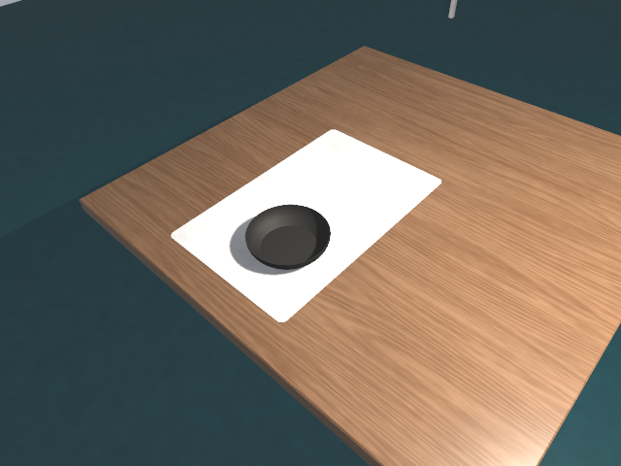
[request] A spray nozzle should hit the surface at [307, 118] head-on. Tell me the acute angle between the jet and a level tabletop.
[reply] around 90°
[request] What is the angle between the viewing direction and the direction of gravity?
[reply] around 45°
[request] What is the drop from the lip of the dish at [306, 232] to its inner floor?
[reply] around 3 cm
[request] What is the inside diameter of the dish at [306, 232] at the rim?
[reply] around 13 cm
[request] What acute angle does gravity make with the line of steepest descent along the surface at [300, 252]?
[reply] around 90°
